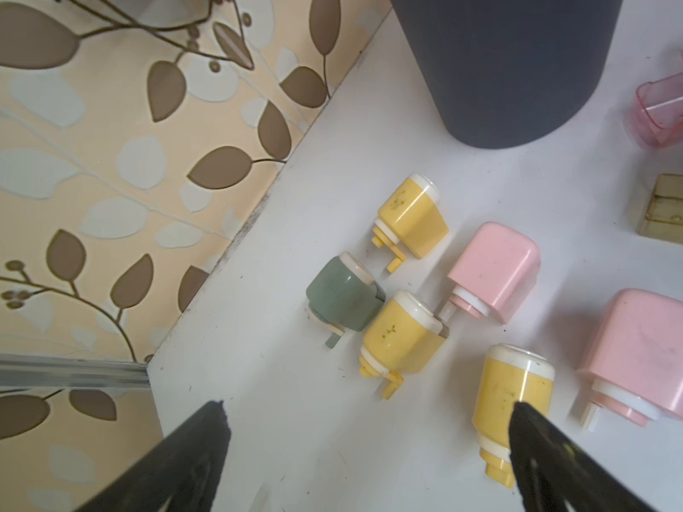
(1) I'm wondering how far the yellow sharpener seen at column 508, row 389 is from the point at column 468, row 476. A rough figure will do.
Solution: ~117 mm
(2) The point at column 164, row 74 closer than the yellow sharpener seen at column 508, row 389?
Solution: no
(3) Estimate depth: the point at column 278, row 240. A rough figure will do.
Solution: ~528 mm
(4) how far away is the point at column 473, row 249 from the camera in this shot
A rough figure will do.
Solution: ~242 mm
(5) Please tell me the depth of the point at column 290, row 72 as seen from the camera. A rough figure will do.
Solution: ~549 mm
(6) Say the depth of the point at column 427, row 224. A rough figure will do.
Solution: ~308 mm
(7) Work out how far the point at column 427, row 224 is from the point at column 395, row 440. A rough figure will do.
Solution: ~219 mm
